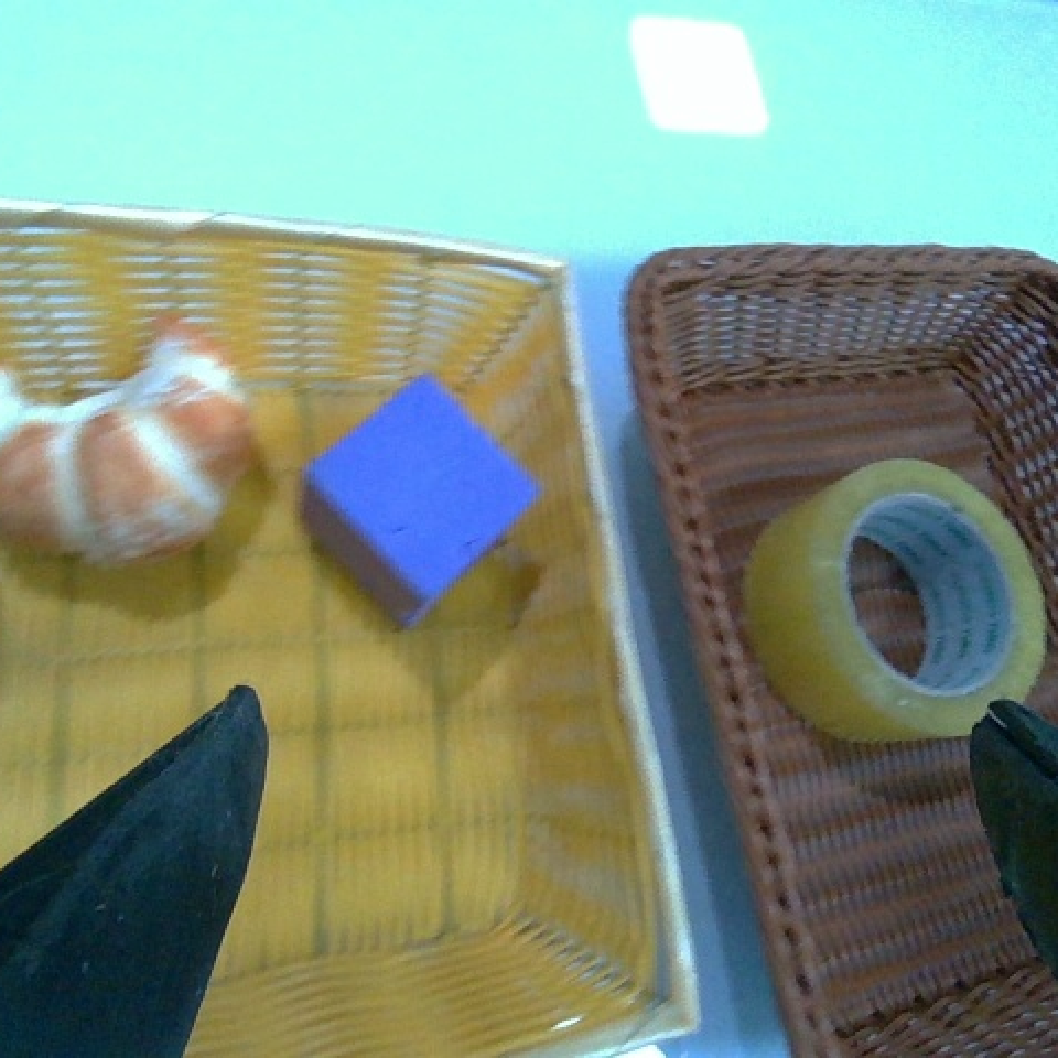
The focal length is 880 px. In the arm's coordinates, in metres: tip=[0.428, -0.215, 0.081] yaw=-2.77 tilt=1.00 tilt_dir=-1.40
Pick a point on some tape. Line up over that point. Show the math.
Tape: pixel (818, 664)
Spot straight below the gripper: (340, 877)
Error right in the picture ≈ 0.160 m
Error up in the picture ≈ 0.075 m
Picture right, in the arm's axes = (cos(yaw), sin(yaw)) = (cos(-2.77), sin(-2.77)) = (-0.932, -0.363)
Picture up, in the arm's axes = (-sin(yaw), cos(yaw)) = (0.363, -0.932)
Move = error right * picture right + error up * picture up = 0.160 * (-0.932, -0.363) + 0.075 * (0.363, -0.932) = (-0.122, -0.128) m
Goal = tip + move = (0.428, -0.215) + (-0.122, -0.128) = (0.306, -0.343) m
Length of the move = sqrt((-0.122)^2 + (-0.128)^2) = 0.177 m
Lined up before the move (within 0.02 m)? 0.177 >= 0.02, so no
